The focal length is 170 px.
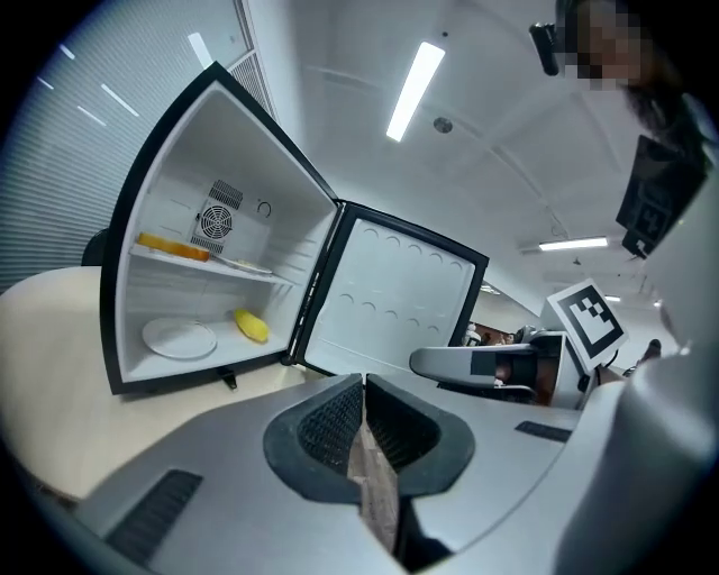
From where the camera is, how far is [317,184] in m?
0.336

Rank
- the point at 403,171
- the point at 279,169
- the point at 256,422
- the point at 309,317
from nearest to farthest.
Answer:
the point at 256,422 < the point at 279,169 < the point at 309,317 < the point at 403,171

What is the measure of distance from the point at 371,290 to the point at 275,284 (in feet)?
0.900

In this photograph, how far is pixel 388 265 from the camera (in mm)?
419

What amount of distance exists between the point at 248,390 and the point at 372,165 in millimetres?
3392

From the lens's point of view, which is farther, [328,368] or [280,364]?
[280,364]

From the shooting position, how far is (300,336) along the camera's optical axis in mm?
425

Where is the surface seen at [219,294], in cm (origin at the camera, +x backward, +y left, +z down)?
(-39.6, 39.6, 1.9)

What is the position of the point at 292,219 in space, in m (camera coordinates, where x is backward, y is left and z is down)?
(-0.464, 0.203, -0.204)

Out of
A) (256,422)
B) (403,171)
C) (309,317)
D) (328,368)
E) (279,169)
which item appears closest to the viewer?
(256,422)

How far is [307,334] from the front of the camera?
1.376 ft

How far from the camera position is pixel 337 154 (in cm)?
261.1

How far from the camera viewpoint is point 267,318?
0.458m

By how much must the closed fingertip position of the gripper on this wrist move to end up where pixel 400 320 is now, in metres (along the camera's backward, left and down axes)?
(-0.306, -0.092, 0.029)

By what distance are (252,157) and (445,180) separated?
11.039ft

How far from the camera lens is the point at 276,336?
44.4cm

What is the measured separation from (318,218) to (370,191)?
2.853m

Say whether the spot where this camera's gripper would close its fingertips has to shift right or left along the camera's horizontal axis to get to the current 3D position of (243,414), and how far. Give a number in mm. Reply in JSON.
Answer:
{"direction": "left", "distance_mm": 57}

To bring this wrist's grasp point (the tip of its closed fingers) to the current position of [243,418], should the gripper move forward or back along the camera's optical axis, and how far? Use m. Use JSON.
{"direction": "back", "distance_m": 0.060}

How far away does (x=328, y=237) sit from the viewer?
43.0 cm

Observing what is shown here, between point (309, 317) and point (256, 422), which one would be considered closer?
point (256, 422)

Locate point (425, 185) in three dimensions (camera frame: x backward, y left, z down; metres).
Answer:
(-2.672, -1.154, -1.841)

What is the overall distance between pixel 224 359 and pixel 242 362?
43 millimetres

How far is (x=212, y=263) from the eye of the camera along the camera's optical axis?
0.267 meters

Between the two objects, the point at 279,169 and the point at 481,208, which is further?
the point at 481,208

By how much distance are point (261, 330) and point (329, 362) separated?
184 millimetres

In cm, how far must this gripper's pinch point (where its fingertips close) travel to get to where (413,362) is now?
3.9
